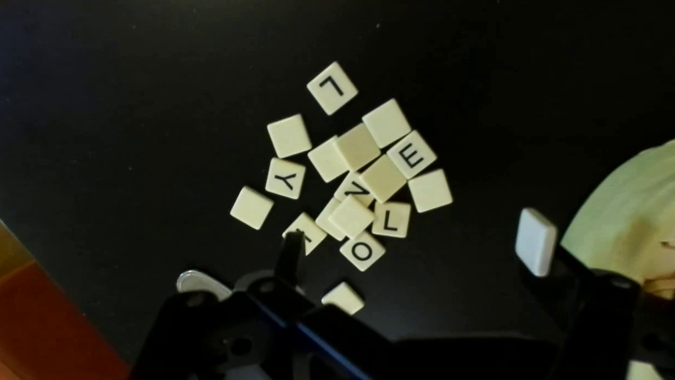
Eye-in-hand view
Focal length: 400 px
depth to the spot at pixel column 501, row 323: 23 centimeters
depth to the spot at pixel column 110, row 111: 22 centimeters
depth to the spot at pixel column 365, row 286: 23 centimeters
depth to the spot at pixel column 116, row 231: 24 centimeters
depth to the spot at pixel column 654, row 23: 18 centimeters
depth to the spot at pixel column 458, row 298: 23 centimeters
